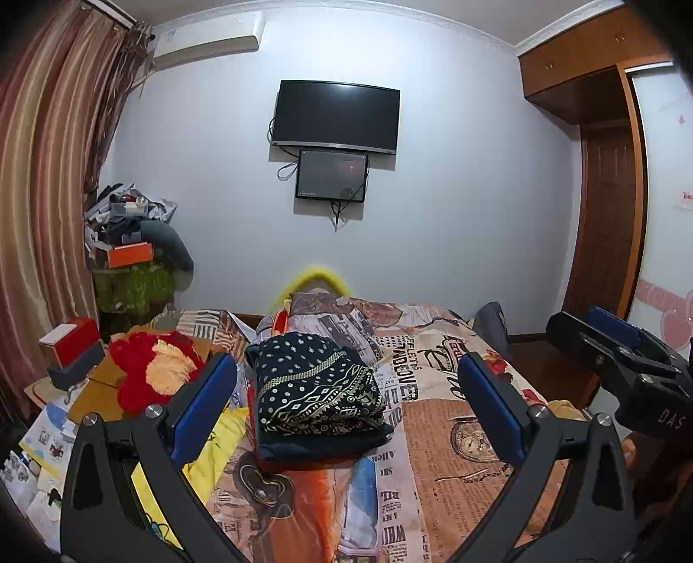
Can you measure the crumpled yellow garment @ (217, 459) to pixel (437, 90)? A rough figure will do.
approx 202 centimeters
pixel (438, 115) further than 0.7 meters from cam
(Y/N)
Y
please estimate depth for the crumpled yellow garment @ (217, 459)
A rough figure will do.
Roughly 32 centimeters from the viewpoint.
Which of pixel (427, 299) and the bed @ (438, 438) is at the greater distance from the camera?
Pixel (427, 299) is the farther one.
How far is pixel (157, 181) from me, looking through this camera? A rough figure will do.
Depth: 137 centimeters.
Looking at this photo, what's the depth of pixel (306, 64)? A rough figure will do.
Maybe 126 centimeters.
